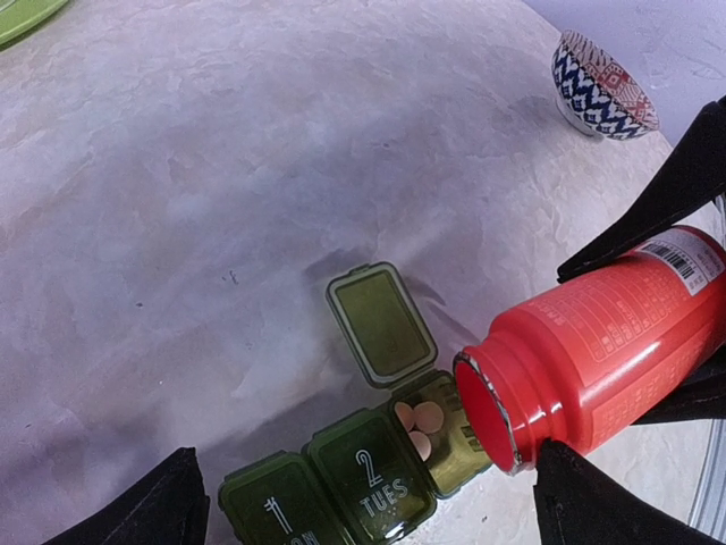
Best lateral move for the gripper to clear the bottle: left.
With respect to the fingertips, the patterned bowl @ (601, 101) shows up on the right side of the frame.
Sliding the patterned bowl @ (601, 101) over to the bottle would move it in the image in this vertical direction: down.
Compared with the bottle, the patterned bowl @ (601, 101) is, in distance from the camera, farther.
